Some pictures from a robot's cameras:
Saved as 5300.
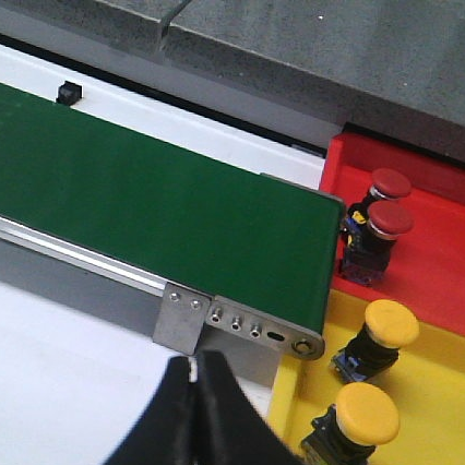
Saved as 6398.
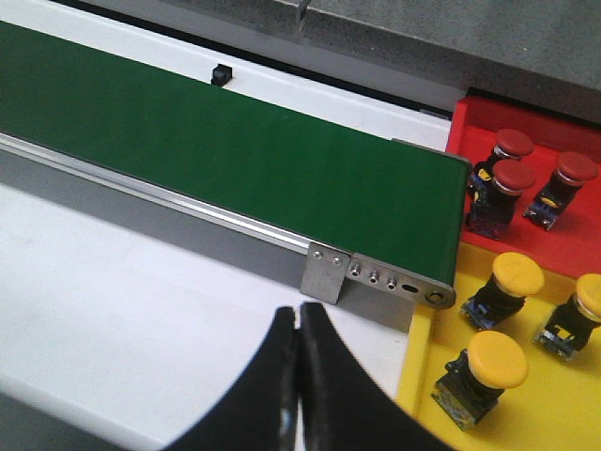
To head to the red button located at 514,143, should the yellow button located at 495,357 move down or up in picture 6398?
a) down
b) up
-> b)
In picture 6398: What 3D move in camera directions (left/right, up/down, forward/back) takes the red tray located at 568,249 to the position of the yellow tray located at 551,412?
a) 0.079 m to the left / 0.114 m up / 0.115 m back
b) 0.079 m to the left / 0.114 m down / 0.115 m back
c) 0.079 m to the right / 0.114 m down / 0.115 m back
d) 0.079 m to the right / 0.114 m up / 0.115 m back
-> b)
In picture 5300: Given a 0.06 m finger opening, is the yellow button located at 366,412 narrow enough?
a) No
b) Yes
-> b)
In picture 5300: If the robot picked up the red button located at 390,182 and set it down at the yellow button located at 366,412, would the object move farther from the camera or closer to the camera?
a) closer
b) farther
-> a)
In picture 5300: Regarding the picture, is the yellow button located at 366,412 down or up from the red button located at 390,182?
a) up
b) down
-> b)
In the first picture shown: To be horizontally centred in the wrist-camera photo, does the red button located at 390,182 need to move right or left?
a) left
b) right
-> a)
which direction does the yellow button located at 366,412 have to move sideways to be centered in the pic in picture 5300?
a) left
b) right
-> a)
